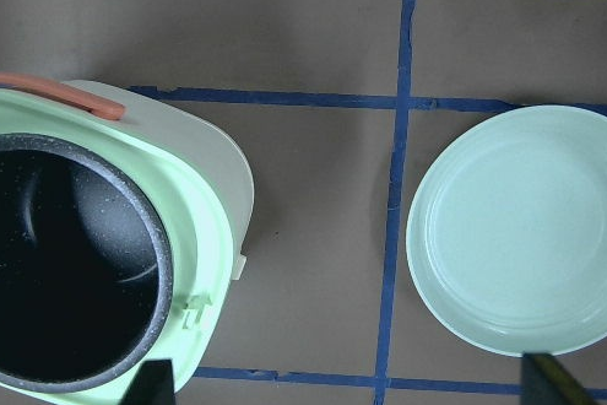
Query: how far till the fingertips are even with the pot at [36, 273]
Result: The pot at [36, 273]: 20.9 cm.
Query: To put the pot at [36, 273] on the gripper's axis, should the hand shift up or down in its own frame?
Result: Shift down.
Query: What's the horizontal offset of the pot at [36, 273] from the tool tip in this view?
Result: That's 18.6 cm to the left.
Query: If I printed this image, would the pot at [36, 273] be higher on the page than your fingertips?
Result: Yes.
